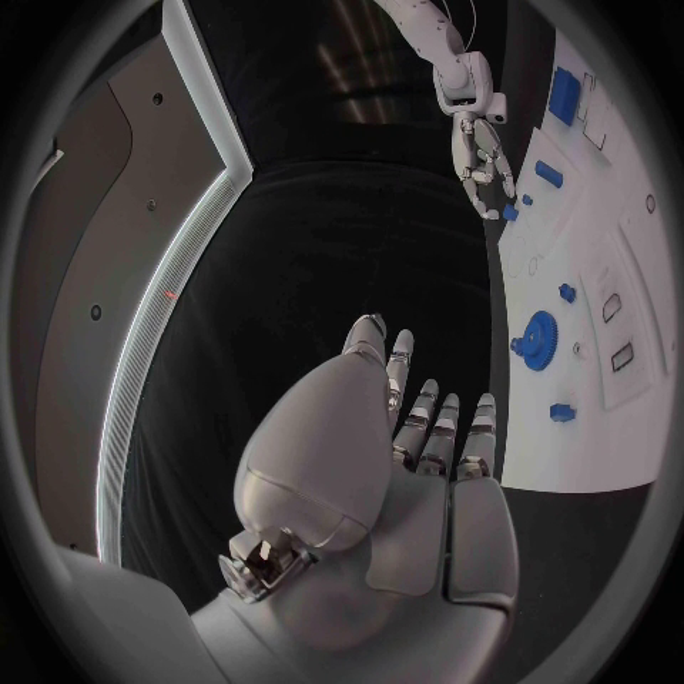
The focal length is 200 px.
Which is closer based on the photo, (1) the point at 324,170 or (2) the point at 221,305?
(2) the point at 221,305

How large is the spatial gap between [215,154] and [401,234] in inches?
63.53

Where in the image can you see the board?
(570,443)

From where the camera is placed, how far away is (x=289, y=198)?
103.5 cm

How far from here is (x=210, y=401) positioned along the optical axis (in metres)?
0.616

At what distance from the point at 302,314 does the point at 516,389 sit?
0.612 meters

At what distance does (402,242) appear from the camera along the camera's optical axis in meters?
0.685

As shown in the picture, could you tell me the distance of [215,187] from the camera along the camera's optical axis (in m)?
1.142

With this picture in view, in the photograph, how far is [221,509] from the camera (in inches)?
18.08

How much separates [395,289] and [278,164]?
1610 millimetres

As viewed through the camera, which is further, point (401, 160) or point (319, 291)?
point (401, 160)

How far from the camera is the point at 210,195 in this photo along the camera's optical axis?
3.616 feet

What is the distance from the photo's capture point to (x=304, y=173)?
1165 millimetres

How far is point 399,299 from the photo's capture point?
0.593 metres

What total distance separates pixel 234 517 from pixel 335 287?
0.702 m

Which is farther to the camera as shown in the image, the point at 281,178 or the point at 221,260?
the point at 281,178

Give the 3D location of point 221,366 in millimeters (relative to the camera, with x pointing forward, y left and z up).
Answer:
(661, 479, -75)

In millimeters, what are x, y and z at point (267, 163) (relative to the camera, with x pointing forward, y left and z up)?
(1464, 747, 1373)
